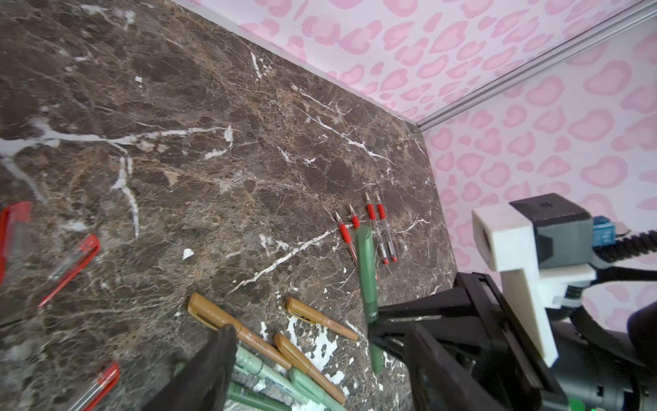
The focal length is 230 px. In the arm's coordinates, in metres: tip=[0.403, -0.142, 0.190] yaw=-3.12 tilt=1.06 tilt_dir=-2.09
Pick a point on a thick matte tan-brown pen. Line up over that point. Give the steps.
Thick matte tan-brown pen: at (202, 309)
Where the gripper would land: (194, 317)
Error right in the picture ≈ 0.003 m
Error up in the picture ≈ 0.007 m
Picture right, in the arm's axes = (cos(yaw), sin(yaw)) = (cos(-3.12), sin(-3.12)) = (-1.000, -0.022)
Picture up, in the arm's axes = (-sin(yaw), cos(yaw)) = (0.022, -1.000)
Move = error right * picture right + error up * picture up = 0.003 * (-1.000, -0.022) + 0.007 * (0.022, -1.000) = (-0.003, -0.007) m
New position = tip + move = (0.403, -0.142) + (-0.003, -0.007) = (0.400, -0.149) m
Distance to move = sqrt((-0.003)^2 + (-0.007)^2) = 0.008 m
Lined up before the move (within 0.02 m)? 0.008 < 0.02, so yes
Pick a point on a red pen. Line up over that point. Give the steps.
Red pen: at (370, 207)
Where the gripper would land: (194, 317)
Error right in the picture ≈ 0.286 m
Error up in the picture ≈ 0.173 m
Picture right, in the arm's axes = (cos(yaw), sin(yaw)) = (cos(-3.12), sin(-3.12)) = (-1.000, -0.022)
Picture up, in the arm's axes = (-sin(yaw), cos(yaw)) = (0.022, -1.000)
Move = error right * picture right + error up * picture up = 0.286 * (-1.000, -0.022) + 0.173 * (0.022, -1.000) = (-0.282, -0.179) m
New position = tip + move = (0.403, -0.142) + (-0.282, -0.179) = (0.121, -0.321) m
Distance to move = sqrt((-0.282)^2 + (-0.179)^2) = 0.334 m
Lined up before the move (within 0.02 m)? 0.334 >= 0.02, so no
